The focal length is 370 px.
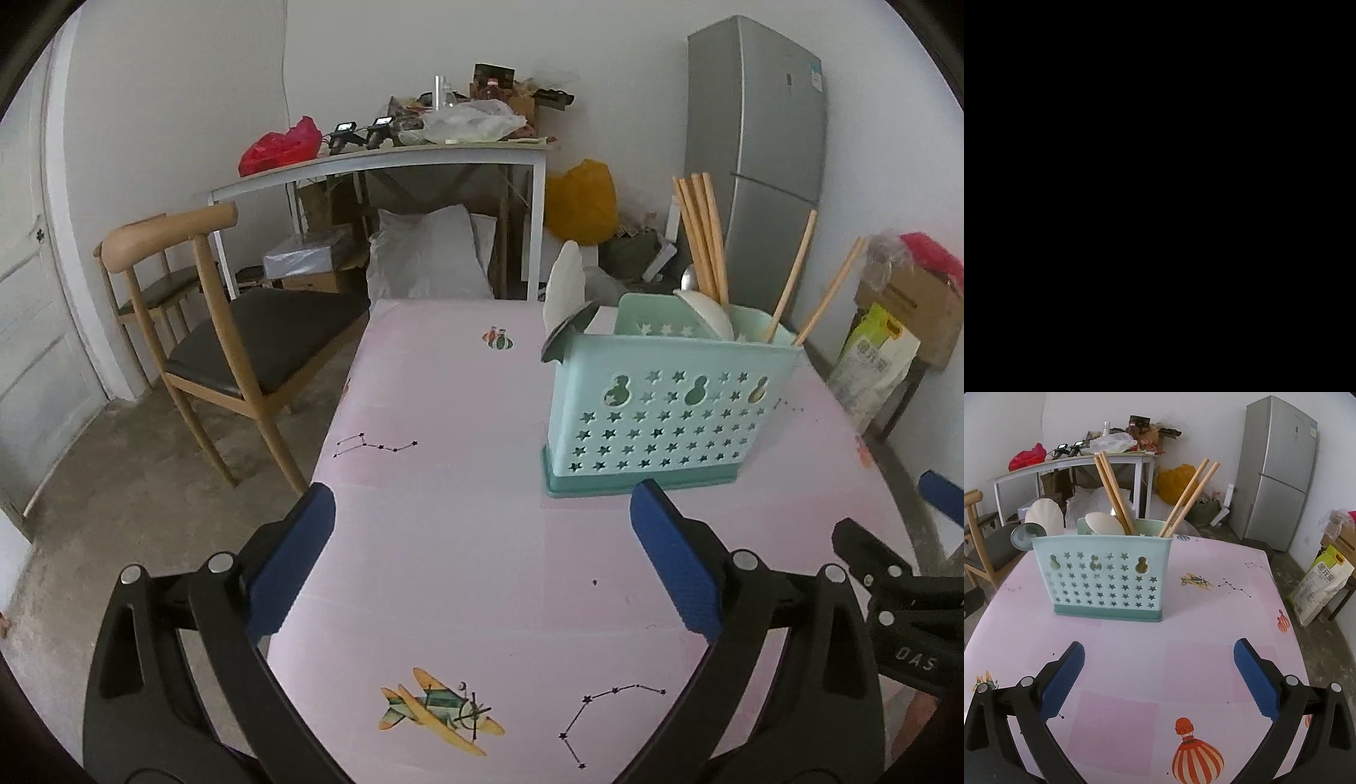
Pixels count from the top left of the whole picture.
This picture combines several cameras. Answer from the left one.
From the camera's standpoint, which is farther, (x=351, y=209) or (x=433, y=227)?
(x=351, y=209)

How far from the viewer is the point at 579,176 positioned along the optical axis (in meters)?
1.535

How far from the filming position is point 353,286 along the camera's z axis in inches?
51.36

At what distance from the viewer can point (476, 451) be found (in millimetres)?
317

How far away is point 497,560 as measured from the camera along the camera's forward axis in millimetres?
236

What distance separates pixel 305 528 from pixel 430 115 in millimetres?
1101

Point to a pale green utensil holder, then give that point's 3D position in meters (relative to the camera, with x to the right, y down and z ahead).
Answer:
(663, 399), at (0.116, 0.009, 0.222)

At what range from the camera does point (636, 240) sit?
1684 mm

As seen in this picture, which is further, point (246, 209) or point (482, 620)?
point (246, 209)

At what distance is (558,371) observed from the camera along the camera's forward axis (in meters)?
0.243

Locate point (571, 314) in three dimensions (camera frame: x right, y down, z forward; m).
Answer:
(0.049, -0.041, 0.206)

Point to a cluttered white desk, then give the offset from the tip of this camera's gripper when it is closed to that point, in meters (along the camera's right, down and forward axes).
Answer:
(386,158), offset (-0.254, -0.622, 0.676)

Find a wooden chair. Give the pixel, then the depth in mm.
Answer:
(233, 337), 421 mm

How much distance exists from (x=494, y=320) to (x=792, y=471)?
419 millimetres

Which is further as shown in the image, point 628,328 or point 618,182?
point 618,182

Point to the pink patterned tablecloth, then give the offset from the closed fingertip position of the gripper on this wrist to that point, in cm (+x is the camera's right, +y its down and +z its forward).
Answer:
(458, 386), offset (-2.7, -3.3, 25.8)

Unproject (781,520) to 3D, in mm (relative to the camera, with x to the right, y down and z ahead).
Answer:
(264, 121, 235)

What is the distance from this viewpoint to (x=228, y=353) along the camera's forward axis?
426 mm

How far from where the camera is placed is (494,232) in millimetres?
1449

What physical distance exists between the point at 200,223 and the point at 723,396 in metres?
0.554

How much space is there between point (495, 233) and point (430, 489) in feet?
4.674
